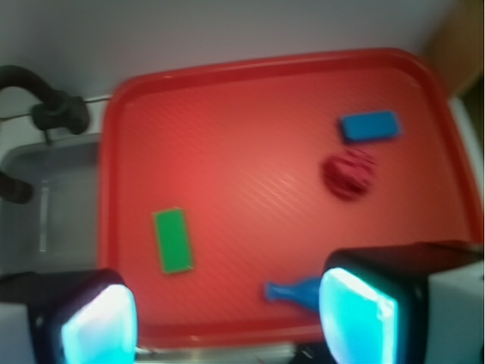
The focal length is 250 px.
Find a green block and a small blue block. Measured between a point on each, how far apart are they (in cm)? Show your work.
Green block: pixel (174, 248), depth ≈ 29.4 cm
Small blue block: pixel (369, 127), depth ≈ 31.3 cm
Offset in the image plane ≈ 28.6 cm
Depth offset = 31.3 - 29.4 = 1.9 cm
Straight-line distance = √(offset in the image plane² + depth offset²) = √(28.6² + 1.9²) = 28.7 cm
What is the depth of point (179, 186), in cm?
31.9
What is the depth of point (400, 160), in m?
0.309
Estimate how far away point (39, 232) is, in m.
0.323
